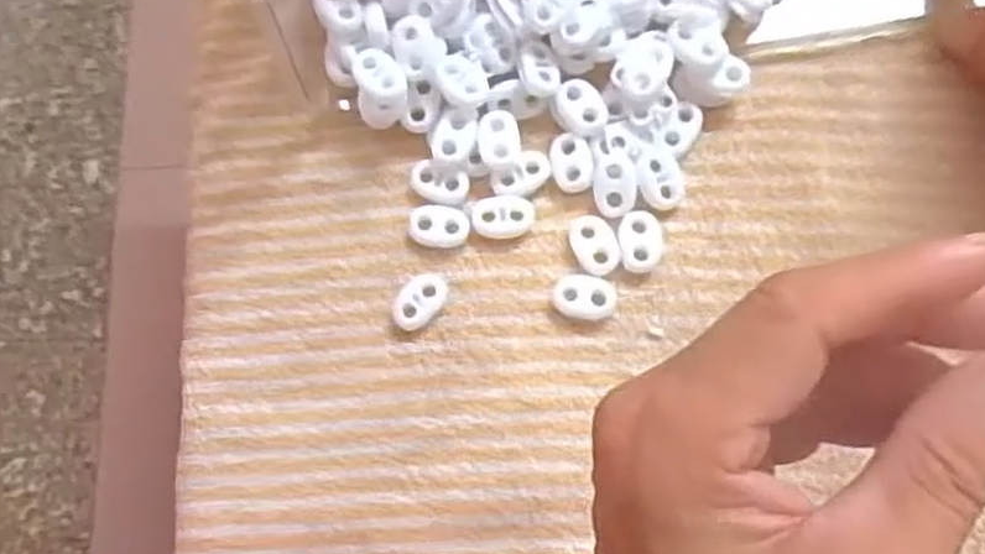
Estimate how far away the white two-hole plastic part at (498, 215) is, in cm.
32.9
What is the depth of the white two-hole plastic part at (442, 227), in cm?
33.4
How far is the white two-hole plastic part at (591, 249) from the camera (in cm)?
32.5
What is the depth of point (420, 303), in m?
0.327
